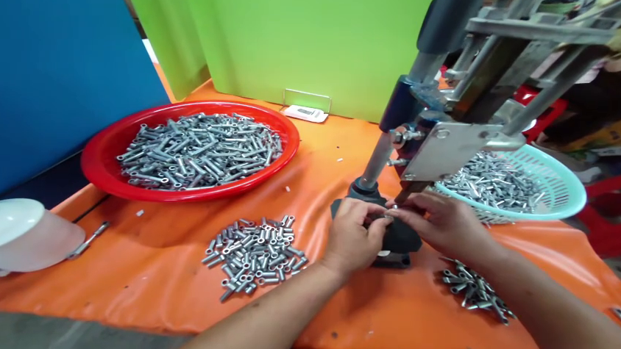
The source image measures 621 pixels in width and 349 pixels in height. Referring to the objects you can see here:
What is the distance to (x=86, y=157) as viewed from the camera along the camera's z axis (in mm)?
354

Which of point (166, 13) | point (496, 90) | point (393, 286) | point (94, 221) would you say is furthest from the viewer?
point (166, 13)

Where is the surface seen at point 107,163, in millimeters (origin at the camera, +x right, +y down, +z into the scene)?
(-319, -24, 371)

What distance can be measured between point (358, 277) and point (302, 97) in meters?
0.599

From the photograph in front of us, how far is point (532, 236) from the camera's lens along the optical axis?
39.4 centimetres

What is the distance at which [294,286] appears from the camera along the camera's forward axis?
0.882 feet

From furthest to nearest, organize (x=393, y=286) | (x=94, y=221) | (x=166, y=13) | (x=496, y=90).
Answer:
1. (x=166, y=13)
2. (x=94, y=221)
3. (x=393, y=286)
4. (x=496, y=90)

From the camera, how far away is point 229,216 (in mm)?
407

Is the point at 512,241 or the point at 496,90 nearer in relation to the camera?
the point at 496,90

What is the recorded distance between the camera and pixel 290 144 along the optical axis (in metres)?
0.414

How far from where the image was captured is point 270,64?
1.921ft

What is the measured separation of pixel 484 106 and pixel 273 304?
0.311m

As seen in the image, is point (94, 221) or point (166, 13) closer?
point (94, 221)

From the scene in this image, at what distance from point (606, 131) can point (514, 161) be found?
1.868 m

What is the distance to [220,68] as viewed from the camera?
63.4cm

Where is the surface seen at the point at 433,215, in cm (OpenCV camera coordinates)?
(14.0, 6.0, 26.0)

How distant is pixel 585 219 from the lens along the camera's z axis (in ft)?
3.710

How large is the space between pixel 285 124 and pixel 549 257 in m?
0.549

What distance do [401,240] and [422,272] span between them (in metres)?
0.068

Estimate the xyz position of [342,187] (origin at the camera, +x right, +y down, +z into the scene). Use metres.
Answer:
(0.067, 0.033, 0.466)

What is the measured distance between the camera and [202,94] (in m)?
0.706

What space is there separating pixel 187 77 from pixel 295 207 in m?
0.630
